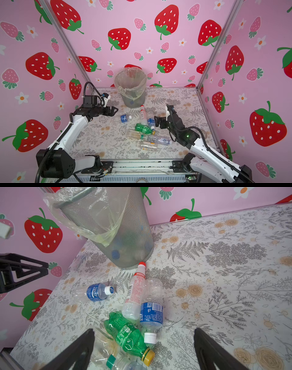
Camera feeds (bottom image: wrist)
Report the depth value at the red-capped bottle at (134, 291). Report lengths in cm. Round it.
32
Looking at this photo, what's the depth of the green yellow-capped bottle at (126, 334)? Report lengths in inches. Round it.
10
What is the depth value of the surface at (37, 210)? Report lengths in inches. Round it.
22
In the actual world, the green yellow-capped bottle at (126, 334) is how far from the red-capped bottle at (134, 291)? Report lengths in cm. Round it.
11
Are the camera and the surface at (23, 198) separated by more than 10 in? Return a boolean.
True
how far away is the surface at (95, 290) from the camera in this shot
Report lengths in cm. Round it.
37
